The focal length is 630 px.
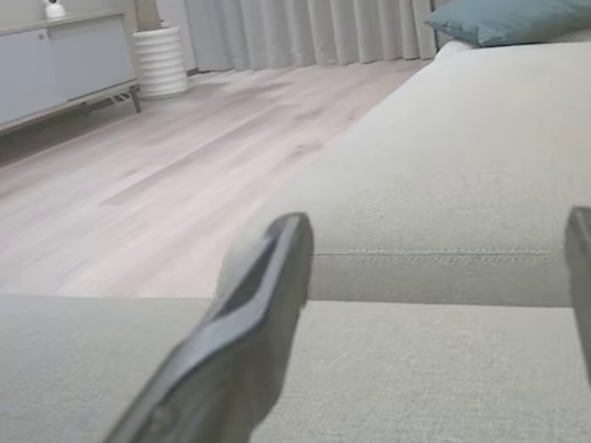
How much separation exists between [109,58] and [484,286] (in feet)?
9.42

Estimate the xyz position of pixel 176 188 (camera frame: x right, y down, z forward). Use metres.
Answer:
(-0.352, -0.105, 2.044)

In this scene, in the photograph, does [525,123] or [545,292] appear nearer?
[545,292]

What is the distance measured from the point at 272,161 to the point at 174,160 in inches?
15.70

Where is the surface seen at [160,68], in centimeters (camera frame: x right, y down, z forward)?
(-70.6, -82.4, 353.9)

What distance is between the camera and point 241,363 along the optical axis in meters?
0.08

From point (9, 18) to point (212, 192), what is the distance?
1.75 meters

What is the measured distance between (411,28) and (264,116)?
4.462 ft

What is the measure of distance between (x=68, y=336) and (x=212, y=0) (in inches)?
156.10

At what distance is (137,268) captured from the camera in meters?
1.53

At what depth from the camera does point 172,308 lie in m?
0.51

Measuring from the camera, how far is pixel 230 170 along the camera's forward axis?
2.14 meters

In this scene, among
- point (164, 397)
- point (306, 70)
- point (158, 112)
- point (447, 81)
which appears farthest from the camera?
point (306, 70)

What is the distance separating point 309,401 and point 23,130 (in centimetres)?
327.7

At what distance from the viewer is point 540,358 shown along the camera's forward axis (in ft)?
1.09

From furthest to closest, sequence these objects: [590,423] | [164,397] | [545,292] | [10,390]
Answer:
[545,292] → [10,390] → [590,423] → [164,397]

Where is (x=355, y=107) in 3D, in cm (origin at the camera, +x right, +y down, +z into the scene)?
(25.7, -49.1, 270.5)

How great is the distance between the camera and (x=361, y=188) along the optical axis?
0.69m

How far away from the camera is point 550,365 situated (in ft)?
1.07

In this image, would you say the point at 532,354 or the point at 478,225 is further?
the point at 478,225

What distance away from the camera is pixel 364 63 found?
3.88 meters

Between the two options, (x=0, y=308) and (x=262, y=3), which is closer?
(x=0, y=308)

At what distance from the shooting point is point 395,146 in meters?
0.81
